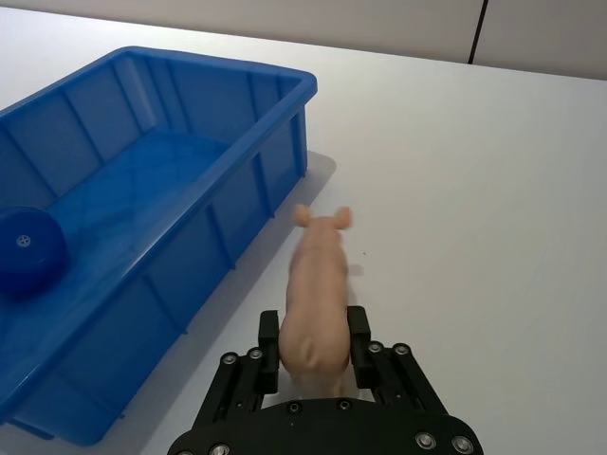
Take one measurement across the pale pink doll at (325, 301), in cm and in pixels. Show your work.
Actual size ≈ 2.8 cm
Opposite edges: (286, 301), (348, 301)
Apparent size = 348 - 286 = 62 px
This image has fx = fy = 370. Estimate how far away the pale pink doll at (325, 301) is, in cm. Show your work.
Distance = focal length * actual size / apparent size = 370 * 2.8 / 62 = 16.7 cm
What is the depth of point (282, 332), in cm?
15.8
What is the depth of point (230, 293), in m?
0.217
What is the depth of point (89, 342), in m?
0.141
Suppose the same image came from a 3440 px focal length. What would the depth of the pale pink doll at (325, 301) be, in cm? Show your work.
Distance = focal length * actual size / apparent size = 3440 * 2.8 / 62 = 155.4 cm
